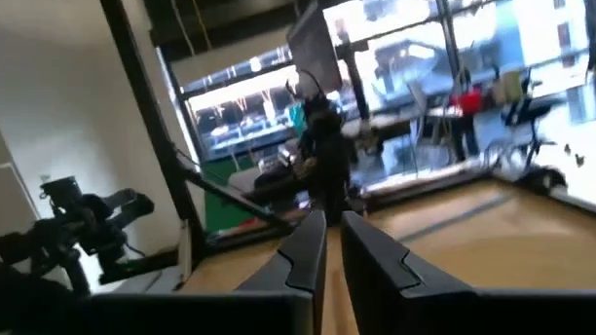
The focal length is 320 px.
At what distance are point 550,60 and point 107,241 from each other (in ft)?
13.869

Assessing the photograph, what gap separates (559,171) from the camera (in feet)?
1.894

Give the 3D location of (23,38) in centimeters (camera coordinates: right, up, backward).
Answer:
(-192.8, 90.7, -225.9)

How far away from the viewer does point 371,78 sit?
3.466 meters

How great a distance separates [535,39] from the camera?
3.242 metres

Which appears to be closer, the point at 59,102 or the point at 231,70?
the point at 59,102

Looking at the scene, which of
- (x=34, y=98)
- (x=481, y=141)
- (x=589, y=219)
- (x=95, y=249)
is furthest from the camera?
(x=481, y=141)

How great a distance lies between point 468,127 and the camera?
2789 millimetres

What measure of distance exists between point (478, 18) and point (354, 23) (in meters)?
1.298

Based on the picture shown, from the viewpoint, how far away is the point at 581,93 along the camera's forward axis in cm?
325.9

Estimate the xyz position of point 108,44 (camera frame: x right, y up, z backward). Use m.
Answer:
(-1.758, 1.144, -2.960)

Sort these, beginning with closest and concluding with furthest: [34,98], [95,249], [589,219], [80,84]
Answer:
[589,219] < [95,249] < [34,98] < [80,84]

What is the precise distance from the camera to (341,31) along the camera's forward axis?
3.350 m

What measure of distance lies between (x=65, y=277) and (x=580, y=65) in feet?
14.603

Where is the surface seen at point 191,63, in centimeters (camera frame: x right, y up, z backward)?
(-101.0, 98.5, -302.3)

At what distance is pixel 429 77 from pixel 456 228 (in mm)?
3297

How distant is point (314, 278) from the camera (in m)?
0.062

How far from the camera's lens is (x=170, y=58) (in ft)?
9.893

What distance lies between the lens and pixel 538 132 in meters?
3.352

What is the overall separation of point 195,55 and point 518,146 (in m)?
3.285

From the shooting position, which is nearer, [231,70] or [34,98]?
[34,98]

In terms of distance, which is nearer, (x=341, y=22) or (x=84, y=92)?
(x=84, y=92)

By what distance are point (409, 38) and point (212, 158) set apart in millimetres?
2436
